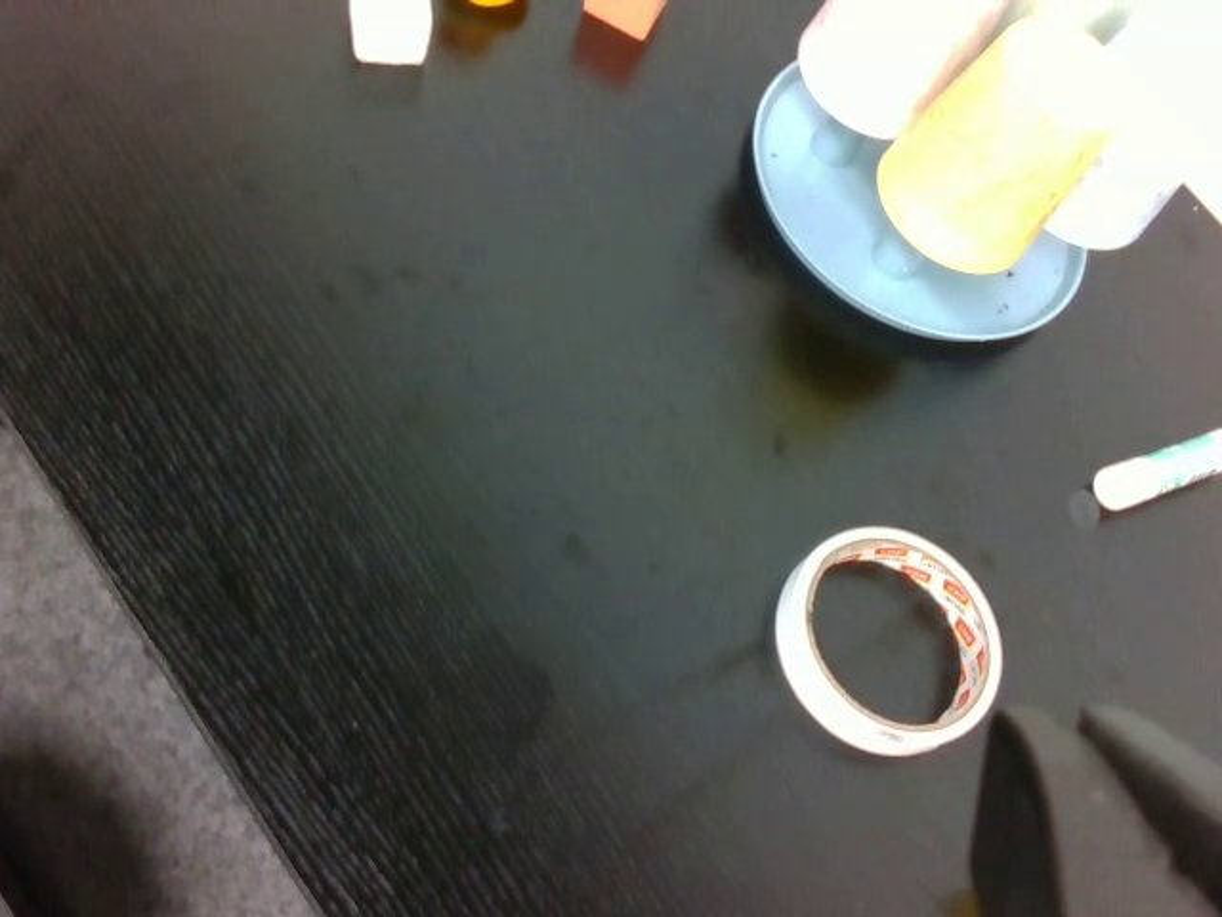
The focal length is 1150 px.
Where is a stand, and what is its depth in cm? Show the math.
Position in the image: (841, 251)
Edge pixels: (751, 144), (1035, 330)
Apparent span = √((1035 - 751)² + (330 - 144)²) = 339 px
Real span ≈ 16.5 cm
Distance = focal length × real span / apparent span = 1150 × 16.5 / 339 = 56.0 cm
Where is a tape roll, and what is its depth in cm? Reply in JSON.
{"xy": [888, 640], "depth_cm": 48.0}
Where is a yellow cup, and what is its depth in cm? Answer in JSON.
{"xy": [991, 144], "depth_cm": 46.1}
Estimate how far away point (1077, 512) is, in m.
0.537
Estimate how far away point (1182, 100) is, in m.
0.465
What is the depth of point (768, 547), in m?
0.483
